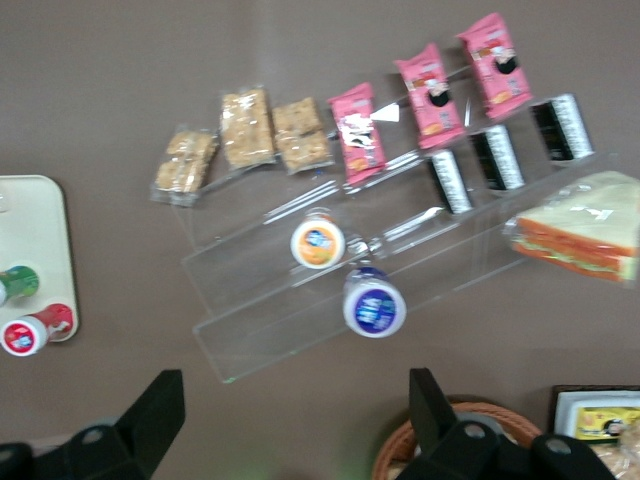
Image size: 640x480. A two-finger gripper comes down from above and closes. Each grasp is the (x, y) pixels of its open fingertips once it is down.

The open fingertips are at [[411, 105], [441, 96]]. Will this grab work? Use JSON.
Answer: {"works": false, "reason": "too_narrow"}

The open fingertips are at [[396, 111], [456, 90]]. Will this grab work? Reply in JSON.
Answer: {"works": true}

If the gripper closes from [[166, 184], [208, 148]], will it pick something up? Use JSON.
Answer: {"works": false, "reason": "too_narrow"}

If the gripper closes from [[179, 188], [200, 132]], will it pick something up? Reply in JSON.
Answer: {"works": false, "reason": "finger_hits_object"}

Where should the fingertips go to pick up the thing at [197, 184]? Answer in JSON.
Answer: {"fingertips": [[160, 157], [214, 176]]}

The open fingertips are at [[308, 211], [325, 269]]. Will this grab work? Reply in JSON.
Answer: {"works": false, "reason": "blocked"}

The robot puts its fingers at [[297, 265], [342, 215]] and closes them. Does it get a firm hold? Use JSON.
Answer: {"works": true}

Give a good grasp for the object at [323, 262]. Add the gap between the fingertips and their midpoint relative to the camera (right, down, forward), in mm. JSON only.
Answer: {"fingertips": [[288, 251], [352, 235]], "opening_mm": 78, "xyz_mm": [-5, 3, 452]}

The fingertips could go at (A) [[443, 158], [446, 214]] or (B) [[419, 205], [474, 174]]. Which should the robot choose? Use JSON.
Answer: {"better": "B", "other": "too_narrow"}

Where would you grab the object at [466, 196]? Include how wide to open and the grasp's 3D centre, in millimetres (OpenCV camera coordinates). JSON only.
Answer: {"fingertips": [[416, 202], [474, 169]], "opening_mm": 79, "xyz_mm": [147, -66, 466]}

